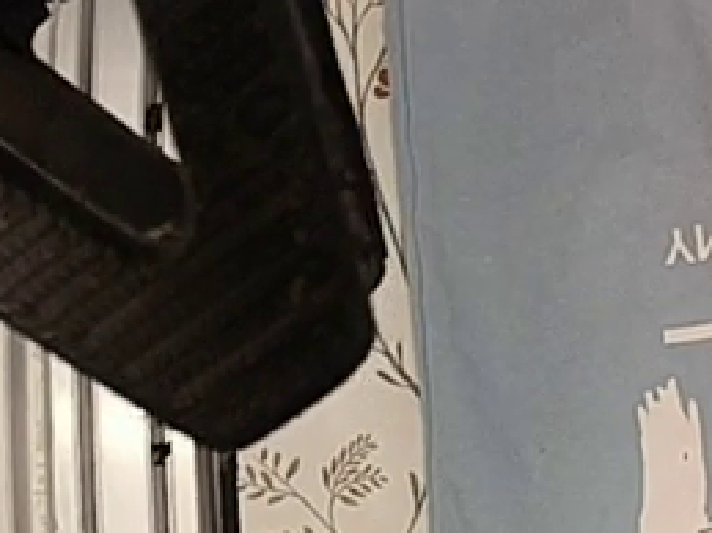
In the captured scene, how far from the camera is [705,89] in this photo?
12.41 inches

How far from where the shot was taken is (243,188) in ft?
0.20

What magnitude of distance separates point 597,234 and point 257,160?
26.9cm

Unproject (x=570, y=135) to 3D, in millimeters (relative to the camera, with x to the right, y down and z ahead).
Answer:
(76, -45, 322)

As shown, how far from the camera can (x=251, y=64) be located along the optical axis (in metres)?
0.06

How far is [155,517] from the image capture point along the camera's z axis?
0.33 meters

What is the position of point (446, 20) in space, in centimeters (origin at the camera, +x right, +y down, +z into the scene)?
(3.4, -9.1, 34.0)

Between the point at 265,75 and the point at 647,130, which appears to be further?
the point at 647,130

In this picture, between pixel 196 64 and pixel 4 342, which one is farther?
pixel 4 342

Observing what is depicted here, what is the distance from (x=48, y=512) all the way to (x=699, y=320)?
245 millimetres

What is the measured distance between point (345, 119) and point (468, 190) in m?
0.27

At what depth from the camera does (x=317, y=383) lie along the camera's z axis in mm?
66

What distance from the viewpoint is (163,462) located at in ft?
1.10

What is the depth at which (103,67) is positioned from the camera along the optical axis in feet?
1.20

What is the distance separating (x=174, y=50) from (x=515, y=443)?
0.875 ft

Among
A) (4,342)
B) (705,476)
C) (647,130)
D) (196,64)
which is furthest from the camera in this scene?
(4,342)

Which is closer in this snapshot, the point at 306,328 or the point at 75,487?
the point at 306,328

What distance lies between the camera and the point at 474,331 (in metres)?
0.32

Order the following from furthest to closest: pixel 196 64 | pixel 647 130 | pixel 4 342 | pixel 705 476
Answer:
pixel 4 342 → pixel 647 130 → pixel 705 476 → pixel 196 64

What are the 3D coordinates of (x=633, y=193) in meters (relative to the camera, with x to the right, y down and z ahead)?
(0.096, -0.024, 0.315)

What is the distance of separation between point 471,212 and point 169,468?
142mm

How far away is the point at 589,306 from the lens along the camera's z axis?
311 millimetres
